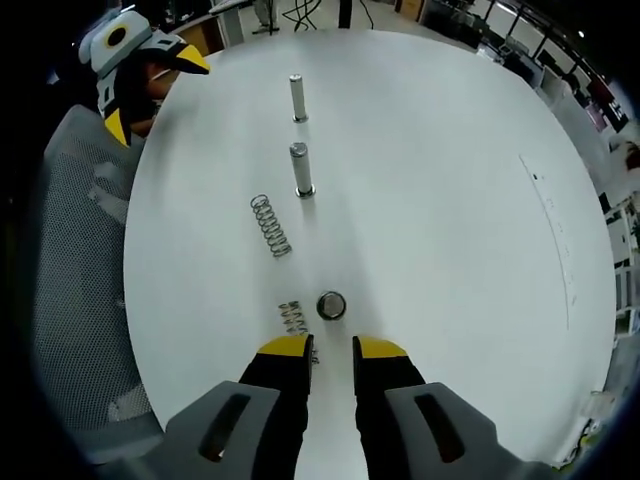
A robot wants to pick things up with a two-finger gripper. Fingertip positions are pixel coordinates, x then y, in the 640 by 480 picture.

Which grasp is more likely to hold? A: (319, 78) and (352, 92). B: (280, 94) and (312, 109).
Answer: B

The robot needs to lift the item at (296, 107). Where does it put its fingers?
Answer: [[290, 108], [305, 92]]

